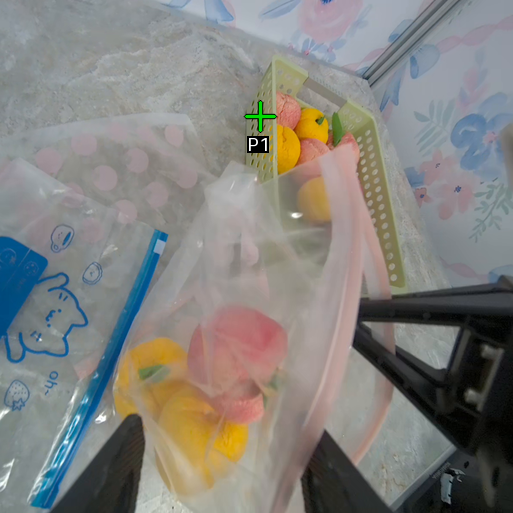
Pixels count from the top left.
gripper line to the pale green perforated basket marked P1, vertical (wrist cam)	2.9 inches up
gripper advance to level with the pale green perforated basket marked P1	15.0 inches
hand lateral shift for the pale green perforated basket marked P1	2.1 inches to the right
